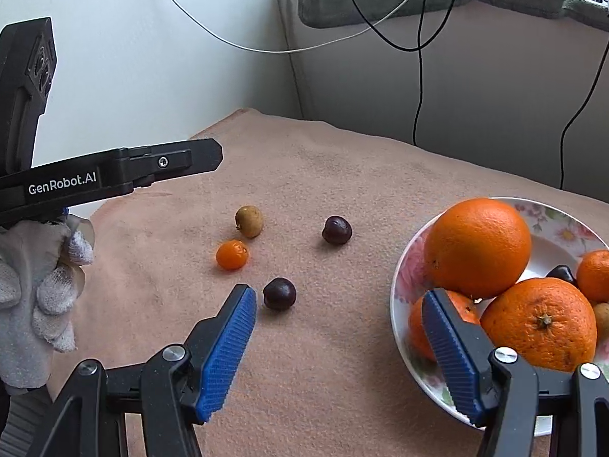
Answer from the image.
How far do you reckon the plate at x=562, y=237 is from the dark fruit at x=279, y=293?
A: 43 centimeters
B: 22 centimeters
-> B: 22 centimeters
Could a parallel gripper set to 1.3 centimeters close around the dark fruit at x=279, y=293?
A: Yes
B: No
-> B: No
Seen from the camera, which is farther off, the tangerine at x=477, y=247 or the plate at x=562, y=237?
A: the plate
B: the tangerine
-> A: the plate
